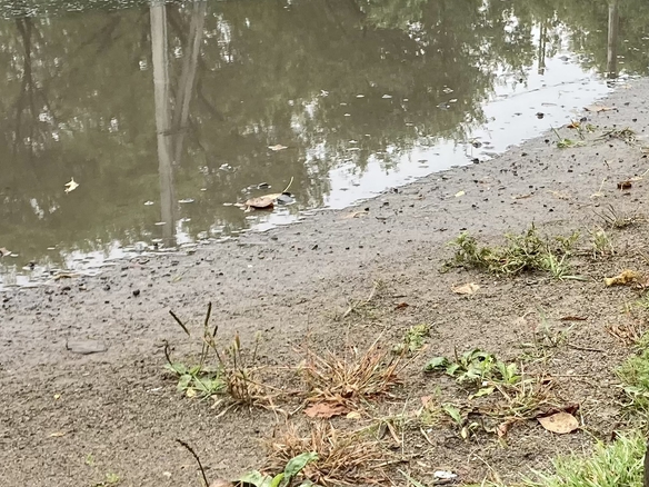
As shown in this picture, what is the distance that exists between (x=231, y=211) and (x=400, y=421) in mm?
1768

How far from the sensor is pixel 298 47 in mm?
6737

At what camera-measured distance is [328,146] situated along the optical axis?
5.54 m

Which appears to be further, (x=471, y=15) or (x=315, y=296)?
(x=471, y=15)

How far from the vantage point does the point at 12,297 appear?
437 centimetres

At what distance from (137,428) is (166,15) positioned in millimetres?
4078

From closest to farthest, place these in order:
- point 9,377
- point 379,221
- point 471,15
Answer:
point 9,377, point 379,221, point 471,15

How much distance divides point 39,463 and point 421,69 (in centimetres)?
358

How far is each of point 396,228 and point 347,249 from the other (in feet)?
0.80

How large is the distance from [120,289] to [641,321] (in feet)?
5.40

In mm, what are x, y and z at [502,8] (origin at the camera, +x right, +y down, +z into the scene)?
(990, -1305, 7470)

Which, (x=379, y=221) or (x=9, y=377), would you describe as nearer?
(x=9, y=377)

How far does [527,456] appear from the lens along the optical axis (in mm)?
3117

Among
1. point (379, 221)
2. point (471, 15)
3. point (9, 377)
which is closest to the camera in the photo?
point (9, 377)

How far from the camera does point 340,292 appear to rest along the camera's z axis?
421 cm

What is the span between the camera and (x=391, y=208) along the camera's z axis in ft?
16.1

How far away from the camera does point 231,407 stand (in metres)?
3.54

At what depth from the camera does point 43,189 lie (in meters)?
5.17

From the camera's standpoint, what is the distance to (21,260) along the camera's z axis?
182 inches

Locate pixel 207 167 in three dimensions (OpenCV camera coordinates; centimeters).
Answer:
(-43, -29, 533)

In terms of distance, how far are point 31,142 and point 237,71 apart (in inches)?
45.4

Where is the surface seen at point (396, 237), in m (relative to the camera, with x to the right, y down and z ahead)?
(0.25, -0.02, 4.64)
